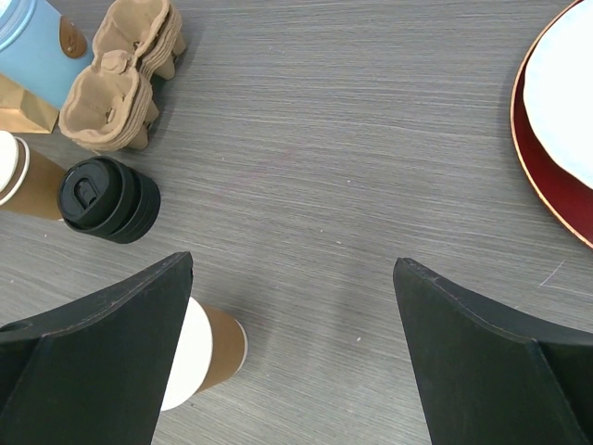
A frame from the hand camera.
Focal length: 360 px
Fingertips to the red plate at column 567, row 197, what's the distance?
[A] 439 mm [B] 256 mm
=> B
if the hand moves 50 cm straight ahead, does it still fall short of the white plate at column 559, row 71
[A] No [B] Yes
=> A
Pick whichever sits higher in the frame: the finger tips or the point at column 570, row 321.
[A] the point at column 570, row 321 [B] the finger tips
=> B
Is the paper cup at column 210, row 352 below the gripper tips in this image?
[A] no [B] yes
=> B
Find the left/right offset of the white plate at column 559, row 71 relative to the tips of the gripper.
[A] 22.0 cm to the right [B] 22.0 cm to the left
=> A
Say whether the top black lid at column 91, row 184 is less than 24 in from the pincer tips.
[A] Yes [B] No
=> A
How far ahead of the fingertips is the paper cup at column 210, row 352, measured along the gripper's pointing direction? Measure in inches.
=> 0.5 in
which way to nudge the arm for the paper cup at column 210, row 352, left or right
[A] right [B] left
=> B
